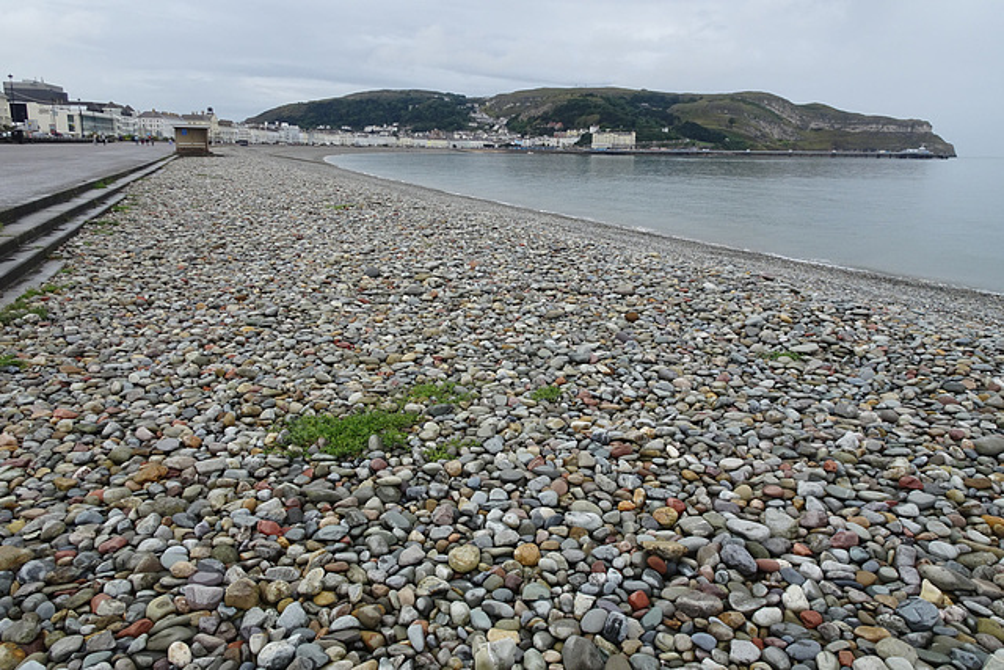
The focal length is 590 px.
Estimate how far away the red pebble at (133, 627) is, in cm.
271.9
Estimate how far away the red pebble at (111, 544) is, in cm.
322.7
